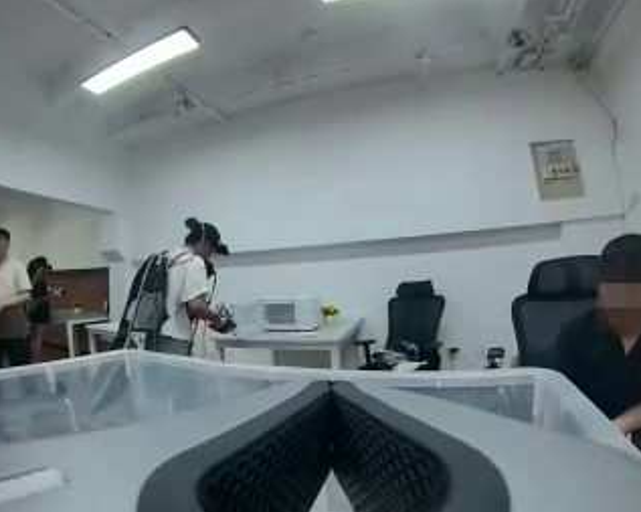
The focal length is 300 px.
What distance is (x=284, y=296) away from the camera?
306.8 centimetres

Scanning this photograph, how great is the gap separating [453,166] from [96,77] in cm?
315.6

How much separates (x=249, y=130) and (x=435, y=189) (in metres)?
2.080

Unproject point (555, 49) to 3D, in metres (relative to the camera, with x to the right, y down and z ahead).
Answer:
(2.158, -1.861, 1.991)

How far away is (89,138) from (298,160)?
267.8 centimetres

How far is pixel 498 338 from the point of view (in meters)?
2.446

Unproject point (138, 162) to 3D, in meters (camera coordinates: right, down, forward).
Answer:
(-2.480, -1.214, 3.704)

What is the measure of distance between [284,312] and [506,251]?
197.4 cm

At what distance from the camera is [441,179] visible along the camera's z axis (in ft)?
8.412

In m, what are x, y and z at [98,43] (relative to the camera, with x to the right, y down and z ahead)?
(-2.115, -1.917, 2.113)

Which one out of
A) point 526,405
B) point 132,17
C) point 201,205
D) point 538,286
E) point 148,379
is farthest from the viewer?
point 201,205

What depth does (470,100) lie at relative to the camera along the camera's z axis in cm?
247.7

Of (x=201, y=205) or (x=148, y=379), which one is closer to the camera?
(x=148, y=379)

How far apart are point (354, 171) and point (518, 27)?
195.8 cm

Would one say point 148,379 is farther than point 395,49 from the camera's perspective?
No

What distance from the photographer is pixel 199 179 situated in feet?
11.017

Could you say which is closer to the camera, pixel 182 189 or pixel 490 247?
pixel 490 247

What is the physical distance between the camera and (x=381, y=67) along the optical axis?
8.333 feet

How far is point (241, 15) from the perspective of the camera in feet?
6.838

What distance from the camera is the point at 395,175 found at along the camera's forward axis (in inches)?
106.09

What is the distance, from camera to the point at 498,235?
2.452m

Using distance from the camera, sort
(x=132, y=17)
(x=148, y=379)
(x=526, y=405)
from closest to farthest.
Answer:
(x=526, y=405) < (x=148, y=379) < (x=132, y=17)

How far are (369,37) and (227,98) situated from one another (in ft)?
4.974
